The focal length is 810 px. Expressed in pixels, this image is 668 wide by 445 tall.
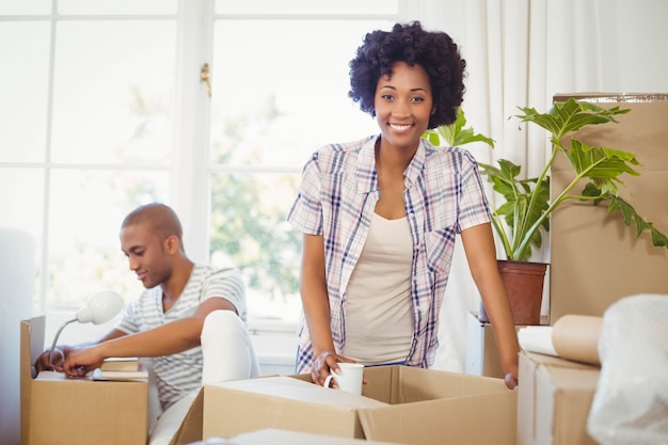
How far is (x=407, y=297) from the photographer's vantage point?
1.70 meters

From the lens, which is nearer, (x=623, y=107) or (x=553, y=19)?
(x=623, y=107)

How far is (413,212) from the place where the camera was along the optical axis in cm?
167

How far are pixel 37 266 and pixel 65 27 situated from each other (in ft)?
2.94

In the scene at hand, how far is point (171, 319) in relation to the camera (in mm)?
2098

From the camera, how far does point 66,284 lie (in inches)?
118

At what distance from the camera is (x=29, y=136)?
3025mm

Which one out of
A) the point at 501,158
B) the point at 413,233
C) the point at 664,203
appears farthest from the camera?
the point at 501,158

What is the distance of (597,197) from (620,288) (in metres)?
0.24

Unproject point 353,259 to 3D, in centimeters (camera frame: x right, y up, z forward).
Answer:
(4, -8, 165)

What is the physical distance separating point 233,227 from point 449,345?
0.89 meters

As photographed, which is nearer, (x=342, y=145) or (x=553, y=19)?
(x=342, y=145)

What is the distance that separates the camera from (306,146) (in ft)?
9.61

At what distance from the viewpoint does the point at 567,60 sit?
8.52ft

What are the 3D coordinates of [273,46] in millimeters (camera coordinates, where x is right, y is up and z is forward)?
(-221, 647, 2965)

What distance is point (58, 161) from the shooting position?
3006mm

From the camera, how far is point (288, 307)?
2.93 meters

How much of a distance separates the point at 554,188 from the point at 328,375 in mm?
1154

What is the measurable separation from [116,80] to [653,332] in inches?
103

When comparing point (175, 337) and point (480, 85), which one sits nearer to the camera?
point (175, 337)

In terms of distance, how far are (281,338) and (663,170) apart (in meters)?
1.43

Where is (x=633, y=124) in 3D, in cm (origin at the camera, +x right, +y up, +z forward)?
(76, 25, 206)

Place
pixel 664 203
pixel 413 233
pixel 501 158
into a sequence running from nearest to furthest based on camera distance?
pixel 413 233, pixel 664 203, pixel 501 158
